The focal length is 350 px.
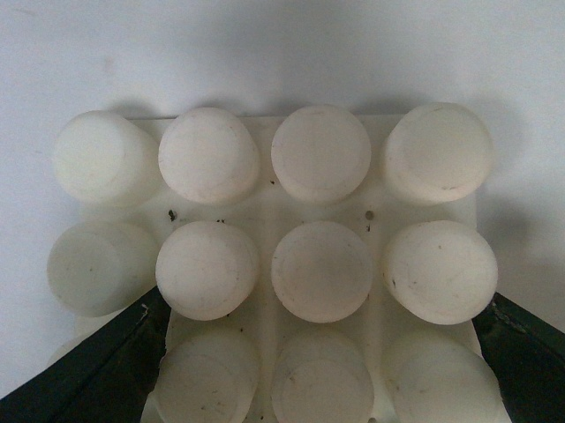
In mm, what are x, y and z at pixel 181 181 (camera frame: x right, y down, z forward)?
(-26, -9, 89)

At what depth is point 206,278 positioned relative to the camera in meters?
0.084

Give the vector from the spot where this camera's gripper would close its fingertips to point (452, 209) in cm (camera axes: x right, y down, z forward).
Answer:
(4.1, -2.4, 0.1)

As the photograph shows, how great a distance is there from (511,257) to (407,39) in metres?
0.083

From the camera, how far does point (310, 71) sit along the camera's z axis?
0.124 metres

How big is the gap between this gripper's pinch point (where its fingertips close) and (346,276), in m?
0.019

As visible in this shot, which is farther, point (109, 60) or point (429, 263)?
point (109, 60)

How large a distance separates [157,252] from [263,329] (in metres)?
0.038

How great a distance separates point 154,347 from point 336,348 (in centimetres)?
4.5

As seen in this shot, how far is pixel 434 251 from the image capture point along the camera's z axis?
0.081 m

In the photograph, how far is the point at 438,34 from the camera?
122mm

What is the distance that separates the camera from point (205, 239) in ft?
0.281

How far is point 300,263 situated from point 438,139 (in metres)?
0.045

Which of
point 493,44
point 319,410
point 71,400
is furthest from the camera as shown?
point 493,44

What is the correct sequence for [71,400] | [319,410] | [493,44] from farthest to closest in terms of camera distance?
[493,44] → [319,410] → [71,400]

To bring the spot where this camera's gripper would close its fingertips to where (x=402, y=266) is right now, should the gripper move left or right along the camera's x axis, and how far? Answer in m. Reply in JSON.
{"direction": "right", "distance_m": 0.020}

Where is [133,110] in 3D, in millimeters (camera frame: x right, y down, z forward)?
(-54, -38, 127)

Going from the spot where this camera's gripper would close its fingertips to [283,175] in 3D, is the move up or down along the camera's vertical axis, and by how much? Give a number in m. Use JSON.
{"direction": "up", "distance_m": 0.033}

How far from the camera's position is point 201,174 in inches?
3.51

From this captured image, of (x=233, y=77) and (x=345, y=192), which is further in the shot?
(x=233, y=77)

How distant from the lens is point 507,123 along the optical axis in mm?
118

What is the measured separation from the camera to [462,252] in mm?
80

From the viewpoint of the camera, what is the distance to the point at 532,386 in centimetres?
7.5

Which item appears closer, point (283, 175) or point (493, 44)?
point (283, 175)

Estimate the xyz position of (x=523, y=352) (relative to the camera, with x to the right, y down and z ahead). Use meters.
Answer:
(0.053, 0.030, 0.077)

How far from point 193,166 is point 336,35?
0.076 metres

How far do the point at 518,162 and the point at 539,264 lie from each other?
0.034 metres
